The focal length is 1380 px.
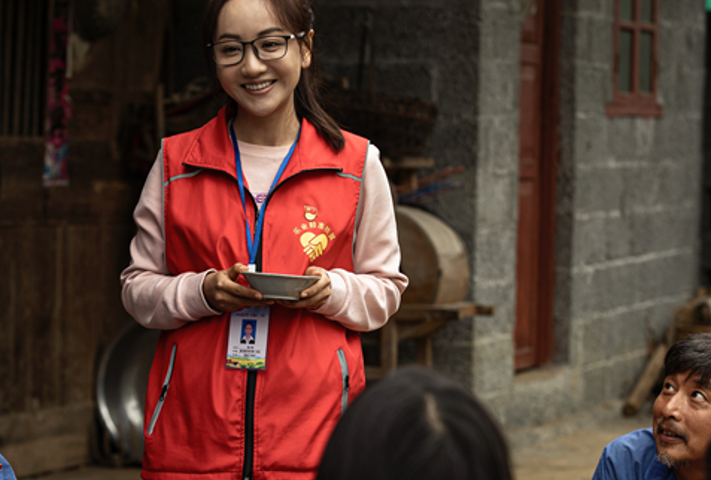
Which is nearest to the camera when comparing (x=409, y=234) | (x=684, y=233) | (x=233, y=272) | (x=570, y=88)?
(x=233, y=272)

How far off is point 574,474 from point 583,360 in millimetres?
1608

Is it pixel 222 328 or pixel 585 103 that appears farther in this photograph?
pixel 585 103

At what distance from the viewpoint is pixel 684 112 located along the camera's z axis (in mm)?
10213

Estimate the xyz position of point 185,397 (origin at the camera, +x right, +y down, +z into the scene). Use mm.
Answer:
(-378, 350, 3053)

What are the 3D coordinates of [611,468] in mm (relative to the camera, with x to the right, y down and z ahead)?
(545, 487, 2956)

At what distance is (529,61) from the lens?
322 inches

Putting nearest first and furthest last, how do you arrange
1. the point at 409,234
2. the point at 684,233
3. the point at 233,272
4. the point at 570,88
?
1. the point at 233,272
2. the point at 409,234
3. the point at 570,88
4. the point at 684,233

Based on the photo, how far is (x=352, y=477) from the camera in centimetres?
139

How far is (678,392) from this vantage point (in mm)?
2912

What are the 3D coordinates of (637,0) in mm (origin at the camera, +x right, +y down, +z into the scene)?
(1824, -1549, 9168)

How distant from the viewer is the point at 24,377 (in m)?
6.43

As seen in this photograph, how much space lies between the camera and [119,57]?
6.83m

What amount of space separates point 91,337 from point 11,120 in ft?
4.04

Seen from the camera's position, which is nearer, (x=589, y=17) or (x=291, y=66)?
(x=291, y=66)

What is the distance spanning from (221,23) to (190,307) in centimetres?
63

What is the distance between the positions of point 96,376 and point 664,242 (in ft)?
15.3

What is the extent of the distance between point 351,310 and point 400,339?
3.53m

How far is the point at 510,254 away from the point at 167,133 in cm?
204

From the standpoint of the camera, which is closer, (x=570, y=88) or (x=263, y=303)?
(x=263, y=303)

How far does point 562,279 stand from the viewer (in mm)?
8347

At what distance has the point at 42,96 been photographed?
638 cm

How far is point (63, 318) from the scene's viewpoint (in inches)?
262
